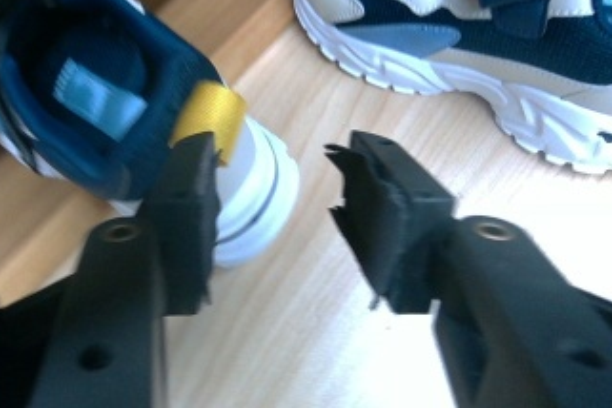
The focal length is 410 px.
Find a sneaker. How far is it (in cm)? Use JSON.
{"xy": [81, 77], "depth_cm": 18.1}
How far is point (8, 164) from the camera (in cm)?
24.6
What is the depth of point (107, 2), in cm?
17.6
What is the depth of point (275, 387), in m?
0.196
